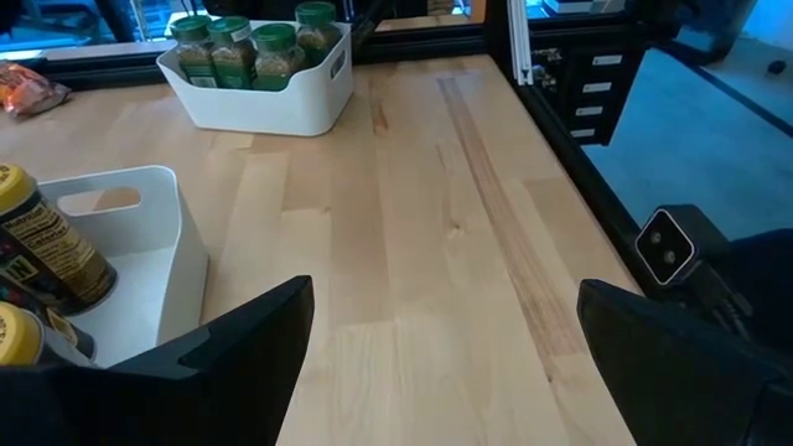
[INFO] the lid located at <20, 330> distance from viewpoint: 17 cm
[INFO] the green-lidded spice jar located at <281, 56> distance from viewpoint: 41 cm
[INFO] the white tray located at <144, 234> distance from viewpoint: 33 cm
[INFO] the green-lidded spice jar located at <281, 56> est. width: 5 cm
